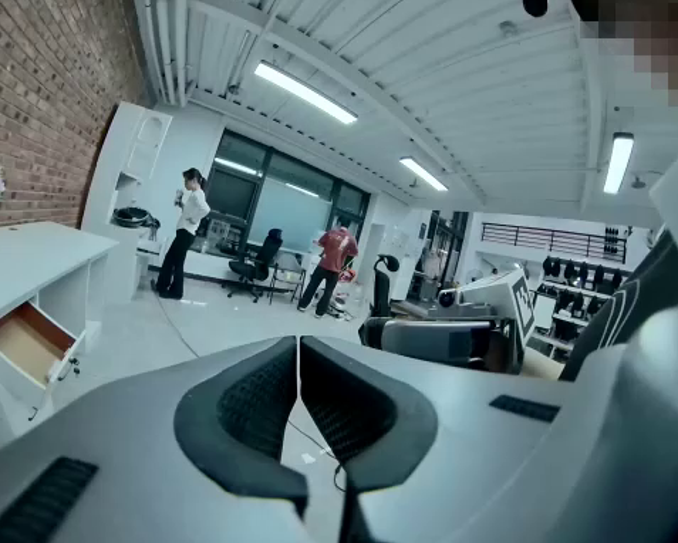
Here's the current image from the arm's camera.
**What's the depth to pixel (410, 202)? Reply in plain English.**
Pixel (410, 202) sits about 5.27 meters away.

**When you look at this picture and think about how far things are from the camera, which would you say is nearer, pixel (387, 162) or pixel (284, 68)? Reply in plain English.**
Looks like pixel (284, 68).

**Range to pixel (108, 208)? Reply in plain English.**
Close to 1.23 meters.

**the depth at pixel (311, 71)? Reply in plain English.**
Pixel (311, 71) sits about 1.79 meters away.

**Estimate depth: pixel (142, 337). Reply in plain English.**
I'd say 1.34 meters.

**What distance separates pixel (311, 71) from pixel (282, 151)? Reply in plain English.**
It's about 2.07 meters.

